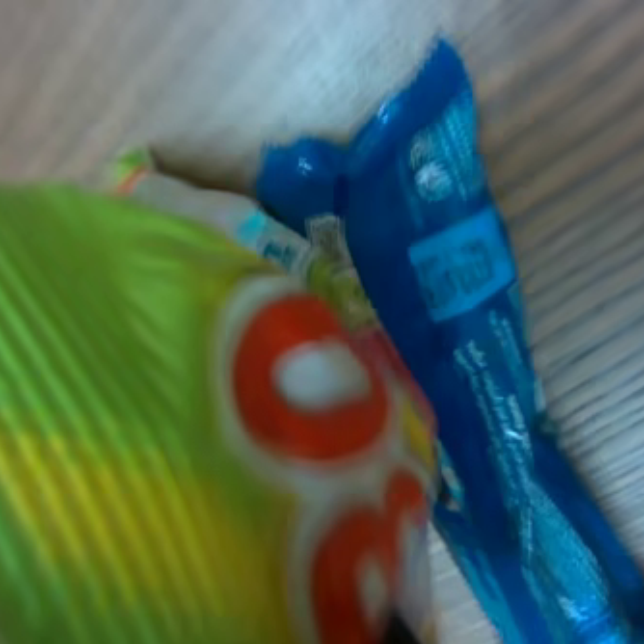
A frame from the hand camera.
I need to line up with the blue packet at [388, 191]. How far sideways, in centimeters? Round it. right by 3
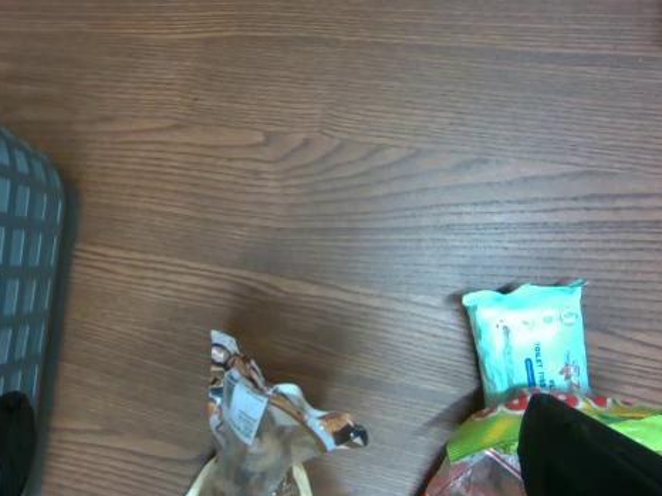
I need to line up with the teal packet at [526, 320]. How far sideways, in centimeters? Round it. right by 18
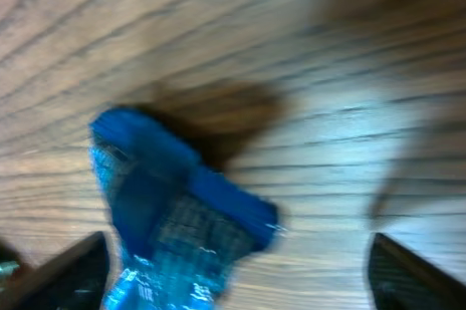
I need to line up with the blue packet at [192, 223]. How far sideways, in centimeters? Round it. left by 1
